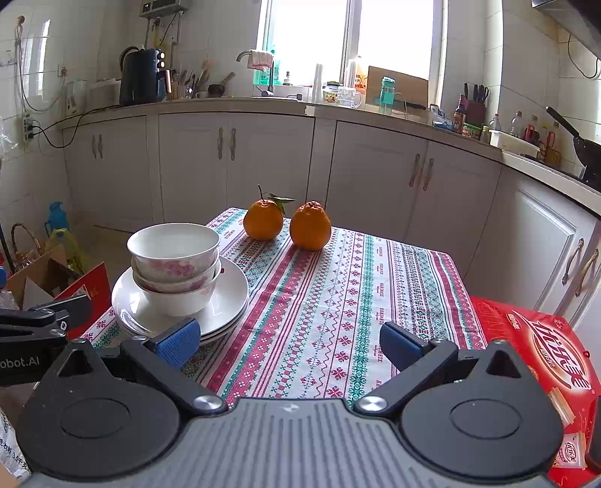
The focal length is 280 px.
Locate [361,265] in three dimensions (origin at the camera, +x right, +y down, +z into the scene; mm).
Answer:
(134, 15, 522)

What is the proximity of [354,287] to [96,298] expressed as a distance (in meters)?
0.824

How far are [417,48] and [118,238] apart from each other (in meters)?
2.164

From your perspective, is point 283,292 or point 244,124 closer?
point 283,292

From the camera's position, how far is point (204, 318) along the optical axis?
1.119 ft

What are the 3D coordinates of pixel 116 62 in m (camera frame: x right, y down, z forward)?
(-1.221, -1.364, 1.305)

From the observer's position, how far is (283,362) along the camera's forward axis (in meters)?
0.313

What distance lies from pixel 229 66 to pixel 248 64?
0.263 meters

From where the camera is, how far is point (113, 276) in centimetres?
128.1

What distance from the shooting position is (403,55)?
1237 millimetres

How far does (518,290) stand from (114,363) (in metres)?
1.092

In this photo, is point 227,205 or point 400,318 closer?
point 400,318

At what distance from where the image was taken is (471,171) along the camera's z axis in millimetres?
967

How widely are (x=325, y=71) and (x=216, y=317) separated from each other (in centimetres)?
149.7

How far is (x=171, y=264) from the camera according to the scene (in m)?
0.264

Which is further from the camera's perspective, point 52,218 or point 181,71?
point 181,71

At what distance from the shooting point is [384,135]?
993mm

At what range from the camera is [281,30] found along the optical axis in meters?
1.292

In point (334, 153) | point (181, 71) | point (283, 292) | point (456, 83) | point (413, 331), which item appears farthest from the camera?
point (181, 71)

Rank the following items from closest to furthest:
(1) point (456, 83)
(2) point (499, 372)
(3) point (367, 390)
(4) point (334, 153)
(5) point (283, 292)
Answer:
(2) point (499, 372)
(3) point (367, 390)
(5) point (283, 292)
(4) point (334, 153)
(1) point (456, 83)

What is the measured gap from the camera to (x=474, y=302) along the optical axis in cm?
45.5

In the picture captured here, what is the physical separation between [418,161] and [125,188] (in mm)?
1481

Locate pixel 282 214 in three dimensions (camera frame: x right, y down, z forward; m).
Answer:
(-0.017, -0.087, 0.556)
